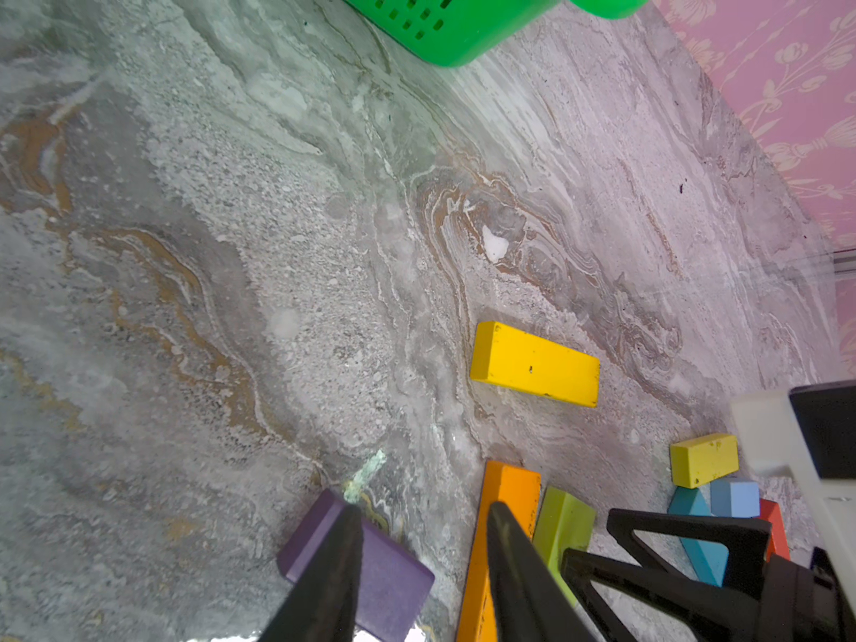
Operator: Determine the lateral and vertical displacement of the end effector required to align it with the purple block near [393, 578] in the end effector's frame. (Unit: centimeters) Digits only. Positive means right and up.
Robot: -1.3, -6.7
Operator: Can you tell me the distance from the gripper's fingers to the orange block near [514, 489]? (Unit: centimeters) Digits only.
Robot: 10.6
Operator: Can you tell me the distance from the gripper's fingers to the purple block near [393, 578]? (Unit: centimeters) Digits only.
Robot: 7.2
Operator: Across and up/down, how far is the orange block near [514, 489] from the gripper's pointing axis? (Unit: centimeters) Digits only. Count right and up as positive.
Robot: 4.6, -7.0
